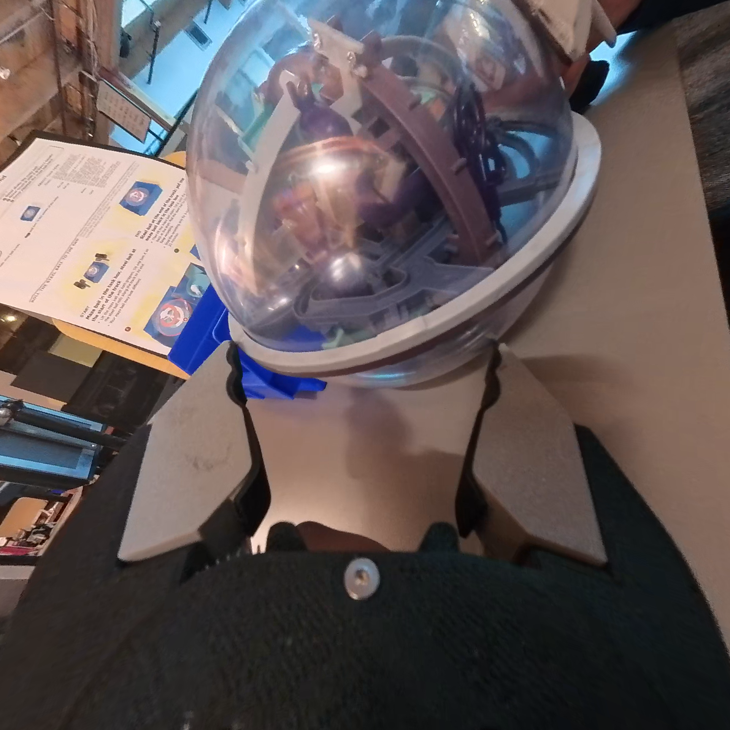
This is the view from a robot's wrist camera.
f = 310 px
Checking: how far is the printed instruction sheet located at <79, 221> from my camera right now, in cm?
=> That's 43.3 cm.
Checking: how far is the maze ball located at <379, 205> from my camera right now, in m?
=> Roughly 0.085 m from the viewpoint.
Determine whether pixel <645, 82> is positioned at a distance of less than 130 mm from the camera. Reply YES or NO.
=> NO.
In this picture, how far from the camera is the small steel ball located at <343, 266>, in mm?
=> Around 90 mm.
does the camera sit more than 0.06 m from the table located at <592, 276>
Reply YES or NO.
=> YES.
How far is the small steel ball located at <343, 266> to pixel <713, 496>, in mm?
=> Looks like 124 mm.
